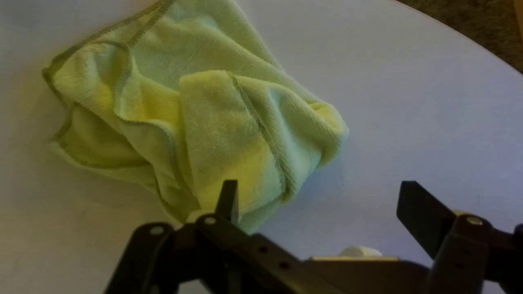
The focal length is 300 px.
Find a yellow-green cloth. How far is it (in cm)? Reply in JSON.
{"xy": [193, 116], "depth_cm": 20.4}
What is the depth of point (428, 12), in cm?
115.7
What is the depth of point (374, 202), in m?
0.29
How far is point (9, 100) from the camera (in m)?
0.23
